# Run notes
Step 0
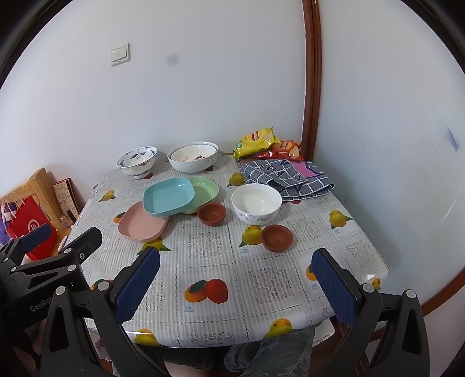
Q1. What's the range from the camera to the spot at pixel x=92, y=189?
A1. approximately 75.6 centimetres

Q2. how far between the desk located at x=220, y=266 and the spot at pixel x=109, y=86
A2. approximately 81.1 centimetres

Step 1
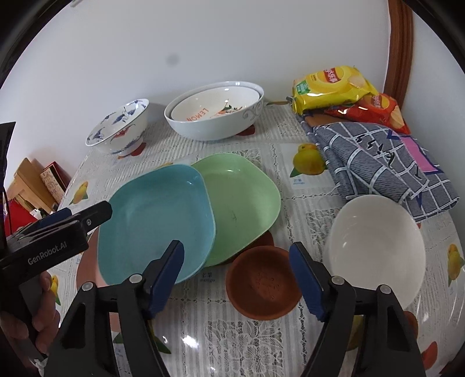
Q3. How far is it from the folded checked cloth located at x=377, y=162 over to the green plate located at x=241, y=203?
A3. approximately 18.4 centimetres

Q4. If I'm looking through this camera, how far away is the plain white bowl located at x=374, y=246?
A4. approximately 16.9 centimetres

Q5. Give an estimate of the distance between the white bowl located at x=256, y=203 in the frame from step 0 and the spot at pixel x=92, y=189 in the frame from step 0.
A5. approximately 89.2 centimetres

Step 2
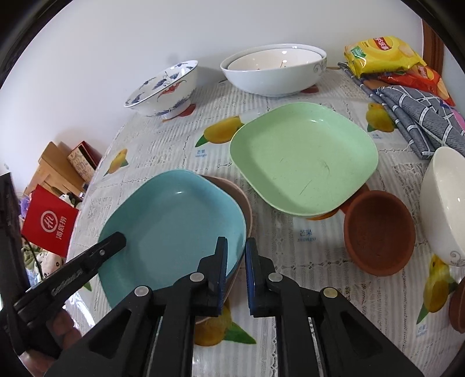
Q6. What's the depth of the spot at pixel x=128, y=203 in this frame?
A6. approximately 17.6 centimetres

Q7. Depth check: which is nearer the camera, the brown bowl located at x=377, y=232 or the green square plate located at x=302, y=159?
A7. the brown bowl

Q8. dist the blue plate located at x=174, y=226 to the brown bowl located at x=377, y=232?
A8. approximately 19.7 centimetres

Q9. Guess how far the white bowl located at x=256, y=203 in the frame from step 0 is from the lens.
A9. approximately 48.4 centimetres

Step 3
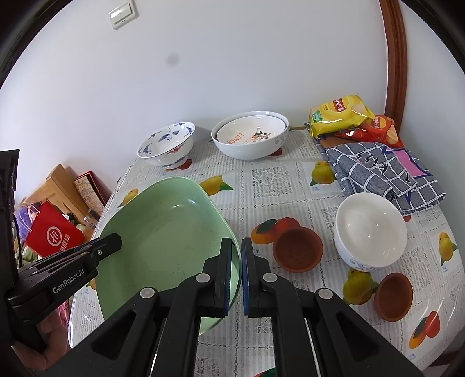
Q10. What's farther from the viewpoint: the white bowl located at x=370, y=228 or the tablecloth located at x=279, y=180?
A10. the tablecloth

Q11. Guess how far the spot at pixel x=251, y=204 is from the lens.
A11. approximately 34.2 centimetres

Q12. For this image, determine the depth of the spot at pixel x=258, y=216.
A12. approximately 32.0 centimetres

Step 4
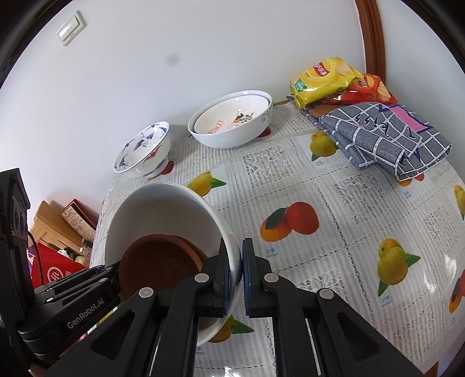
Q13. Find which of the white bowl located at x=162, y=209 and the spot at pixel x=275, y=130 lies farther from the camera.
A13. the spot at pixel x=275, y=130

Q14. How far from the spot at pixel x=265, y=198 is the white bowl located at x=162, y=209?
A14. approximately 17.5 centimetres

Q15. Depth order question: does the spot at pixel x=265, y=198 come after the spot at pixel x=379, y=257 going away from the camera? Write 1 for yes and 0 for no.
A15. 1

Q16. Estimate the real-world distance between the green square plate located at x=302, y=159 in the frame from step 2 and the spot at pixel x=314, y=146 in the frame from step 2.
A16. approximately 2.6 centimetres

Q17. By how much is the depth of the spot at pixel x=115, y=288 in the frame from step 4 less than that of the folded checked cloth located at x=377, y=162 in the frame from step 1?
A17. 6.6 centimetres

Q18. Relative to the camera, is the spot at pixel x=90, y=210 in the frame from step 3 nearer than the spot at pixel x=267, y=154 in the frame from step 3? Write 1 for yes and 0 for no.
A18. 0

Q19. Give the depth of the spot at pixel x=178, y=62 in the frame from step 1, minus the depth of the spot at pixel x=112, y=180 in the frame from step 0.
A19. -32.3 centimetres

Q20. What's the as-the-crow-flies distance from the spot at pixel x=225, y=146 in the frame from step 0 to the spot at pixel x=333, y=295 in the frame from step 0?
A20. approximately 77.6 centimetres

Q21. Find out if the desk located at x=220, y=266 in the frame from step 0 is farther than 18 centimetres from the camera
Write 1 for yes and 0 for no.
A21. 1

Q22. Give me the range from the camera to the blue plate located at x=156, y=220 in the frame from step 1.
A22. approximately 19.8 centimetres

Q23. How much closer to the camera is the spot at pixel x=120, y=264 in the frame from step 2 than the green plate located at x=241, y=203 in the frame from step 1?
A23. 8.6 centimetres

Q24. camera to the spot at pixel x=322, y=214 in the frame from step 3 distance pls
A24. approximately 29.2 centimetres

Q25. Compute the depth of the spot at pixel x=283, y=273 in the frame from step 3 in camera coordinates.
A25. approximately 24.1 centimetres

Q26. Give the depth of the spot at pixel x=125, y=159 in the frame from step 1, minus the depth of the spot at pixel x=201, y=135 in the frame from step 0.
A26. -39.0 centimetres

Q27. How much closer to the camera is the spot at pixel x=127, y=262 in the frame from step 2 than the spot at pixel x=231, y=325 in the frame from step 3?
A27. 4.6 centimetres

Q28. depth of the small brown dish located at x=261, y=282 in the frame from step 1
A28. approximately 16.4 centimetres

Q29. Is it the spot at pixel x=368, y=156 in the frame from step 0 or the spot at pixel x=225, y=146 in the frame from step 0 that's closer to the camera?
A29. the spot at pixel x=368, y=156 in the frame from step 0

